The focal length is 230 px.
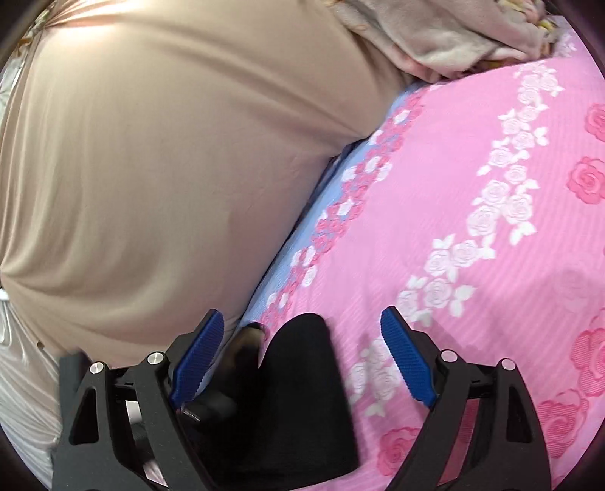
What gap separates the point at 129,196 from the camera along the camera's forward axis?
13.95 inches

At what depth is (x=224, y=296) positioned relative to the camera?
500 mm

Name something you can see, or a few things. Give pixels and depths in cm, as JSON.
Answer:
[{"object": "pink rose-patterned bedspread", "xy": [472, 181], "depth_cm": 14.4}]

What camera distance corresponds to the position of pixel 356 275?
0.239 m

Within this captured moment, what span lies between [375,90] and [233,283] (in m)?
0.484

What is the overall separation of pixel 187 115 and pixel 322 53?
0.848ft

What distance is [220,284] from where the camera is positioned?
47.6cm

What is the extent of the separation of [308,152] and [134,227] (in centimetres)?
37.1

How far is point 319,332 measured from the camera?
211mm

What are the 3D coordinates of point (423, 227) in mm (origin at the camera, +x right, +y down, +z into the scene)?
(103, -17, 179)

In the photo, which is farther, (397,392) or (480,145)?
(480,145)

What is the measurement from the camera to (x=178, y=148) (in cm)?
34.5

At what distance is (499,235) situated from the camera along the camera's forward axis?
105 millimetres

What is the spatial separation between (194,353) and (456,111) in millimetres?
321

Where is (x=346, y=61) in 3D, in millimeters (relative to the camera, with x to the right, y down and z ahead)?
(80, -327, 312)

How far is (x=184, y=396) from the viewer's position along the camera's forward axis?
6.4cm

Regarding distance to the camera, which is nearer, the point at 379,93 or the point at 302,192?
the point at 379,93
